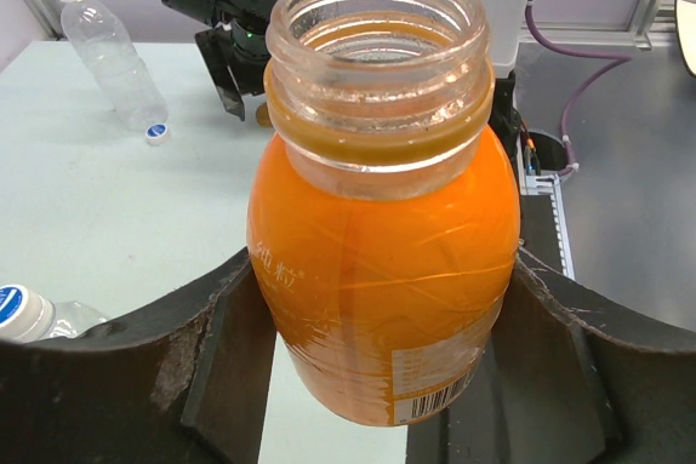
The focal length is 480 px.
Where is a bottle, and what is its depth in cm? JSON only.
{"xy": [95, 32], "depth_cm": 55.3}
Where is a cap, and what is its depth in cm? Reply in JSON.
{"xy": [26, 310], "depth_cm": 26.3}
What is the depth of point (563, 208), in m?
0.548
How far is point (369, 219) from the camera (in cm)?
8.3
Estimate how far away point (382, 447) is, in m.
0.401
